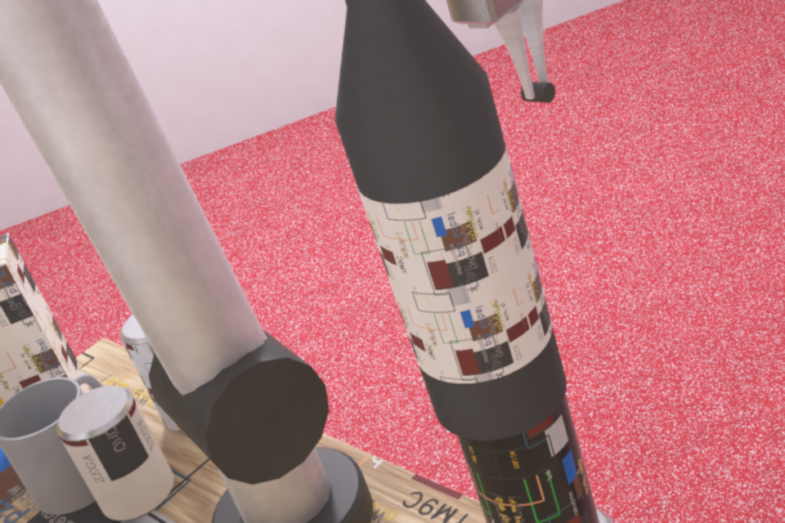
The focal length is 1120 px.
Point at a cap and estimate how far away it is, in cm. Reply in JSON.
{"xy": [541, 92], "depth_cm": 96.5}
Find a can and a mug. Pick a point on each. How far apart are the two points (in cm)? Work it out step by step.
Can: pixel (115, 453), depth ≈ 100.9 cm
Mug: pixel (45, 447), depth ≈ 104.7 cm
Offset across the image ≈ 7.5 cm
Depth offset = 104.7 - 100.9 = 3.8 cm
Total distance = √(offset across the image² + depth offset²) = √(7.5² + 3.8²) = 8.4 cm
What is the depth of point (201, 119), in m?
3.854
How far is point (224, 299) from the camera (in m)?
0.825
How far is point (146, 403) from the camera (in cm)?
121.0
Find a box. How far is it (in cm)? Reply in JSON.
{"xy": [28, 330], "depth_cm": 115.5}
